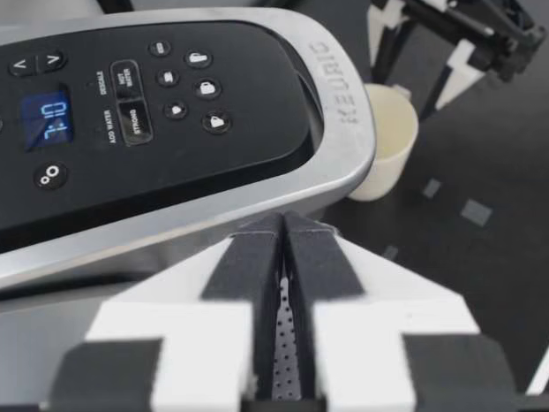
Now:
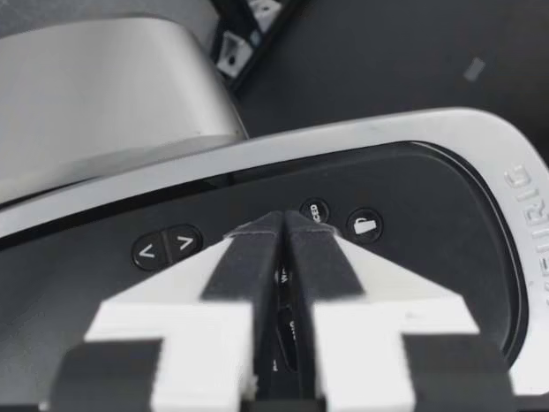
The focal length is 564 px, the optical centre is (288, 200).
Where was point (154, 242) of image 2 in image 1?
[28, 59]
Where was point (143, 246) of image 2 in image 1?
[17, 60]
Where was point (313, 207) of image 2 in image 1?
[159, 44]
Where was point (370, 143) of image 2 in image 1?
[208, 17]
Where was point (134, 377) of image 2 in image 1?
on the gripper
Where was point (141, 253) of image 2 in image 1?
[15, 65]
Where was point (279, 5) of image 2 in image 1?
hidden
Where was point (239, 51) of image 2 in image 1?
hidden
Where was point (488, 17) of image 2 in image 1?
hidden
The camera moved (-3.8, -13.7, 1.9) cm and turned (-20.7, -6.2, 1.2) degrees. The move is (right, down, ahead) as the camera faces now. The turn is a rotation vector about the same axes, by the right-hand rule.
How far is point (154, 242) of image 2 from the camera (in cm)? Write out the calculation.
Same point in image 1: (28, 59)
Lens distortion: small
Without the rotation = (28, 59) rotated by (20.7, 6.2, -1.2) degrees = (56, -171)
Parallax in y = -171 - 242 = -413 px
Pixels from centre = -171 - 200 = -371 px
Depth = (focal length * move down - pixels from centre * move ahead) / parallax = (564 * (-13.7) - (-371) * 1.9) / (-413) = (-7726.8 - (-704.9)) / (-413) = -7021.9 / (-413) = 17.0 cm
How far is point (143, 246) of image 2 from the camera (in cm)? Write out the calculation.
Same point in image 1: (17, 60)
Lens distortion: small
Without the rotation = (17, 60) rotated by (20.7, 6.2, -1.2) degrees = (45, -169)
Parallax in y = -169 - 246 = -415 px
Pixels from centre = -169 - 200 = -369 px
Depth = (focal length * move down - pixels from centre * move ahead) / parallax = (564 * (-13.7) - (-369) * 1.9) / (-415) = (-7726.8 - (-701.1)) / (-415) = -7025.7 / (-415) = 16.9 cm
